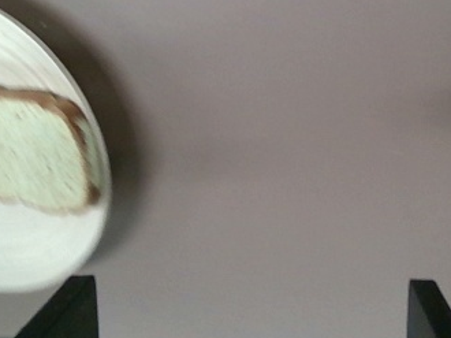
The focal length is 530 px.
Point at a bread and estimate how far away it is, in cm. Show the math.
Pixel: (32, 137)
Edges: (15, 89), (55, 213)
Apparent span = √((55 - 15)² + (213 - 89)²) = 130 px
True span ≈ 11.2 cm
Distance from the camera = focal length · true span / apparent span = 530 · 11.2 / 130 = 45.7 cm
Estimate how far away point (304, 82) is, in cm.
42.0
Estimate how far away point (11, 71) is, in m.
0.450
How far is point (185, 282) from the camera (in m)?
0.514
